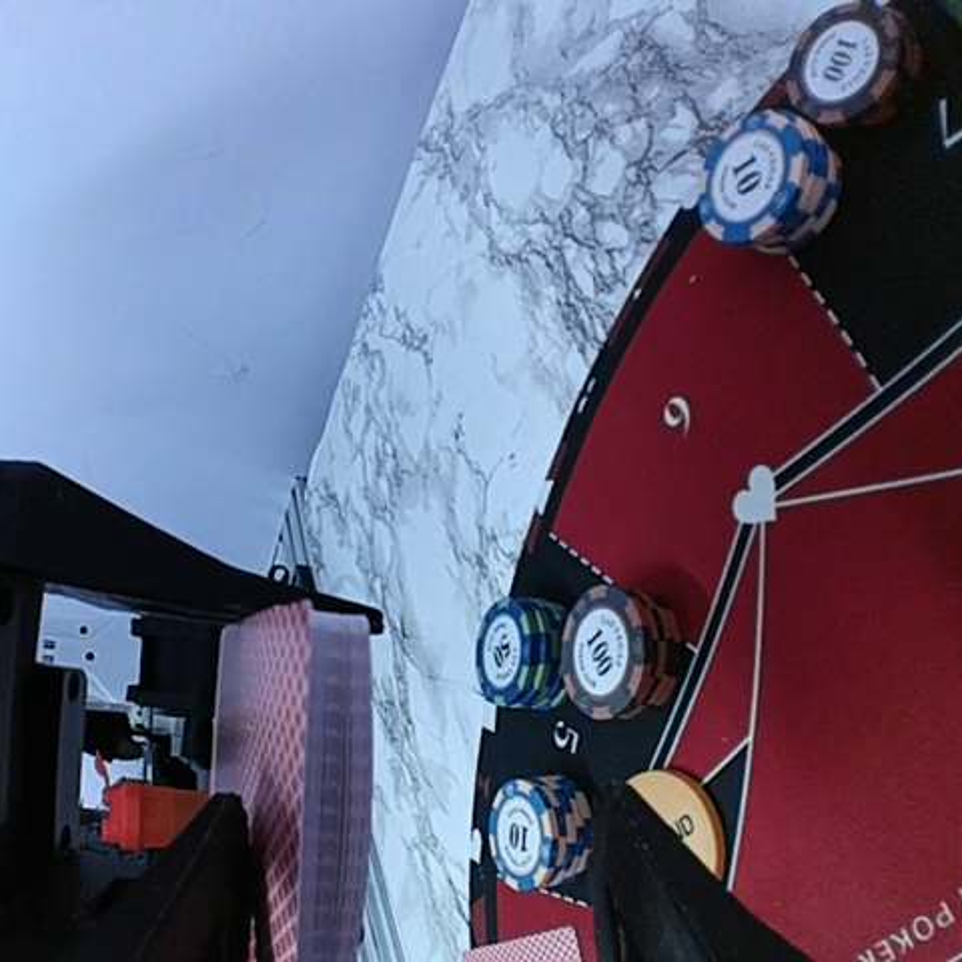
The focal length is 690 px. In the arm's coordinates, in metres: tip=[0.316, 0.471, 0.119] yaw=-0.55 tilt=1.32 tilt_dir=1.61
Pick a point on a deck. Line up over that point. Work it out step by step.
Deck: pixel (305, 774)
Where the gripper would land: (424, 826)
Gap right in the picture: about 0.002 m
Gap up in the picture: about 0.007 m
Picture right, in the arm's axes = (cos(yaw), sin(yaw)) = (cos(-0.55), sin(-0.55)) = (0.853, -0.523)
Picture up, in the arm's axes = (-sin(yaw), cos(yaw)) = (0.523, 0.853)
Move = gap right * picture right + gap up * picture up = 0.002 * (0.853, -0.523) + 0.007 * (0.523, 0.853) = (0.005, 0.005) m
Goal = tip + move = (0.316, 0.471) + (0.005, 0.005) = (0.321, 0.476) m
Distance to move = sqrt(0.005^2 + 0.005^2) = 0.007 m
Lined up already (within 0.02 m)? 0.007 < 0.02, so yes
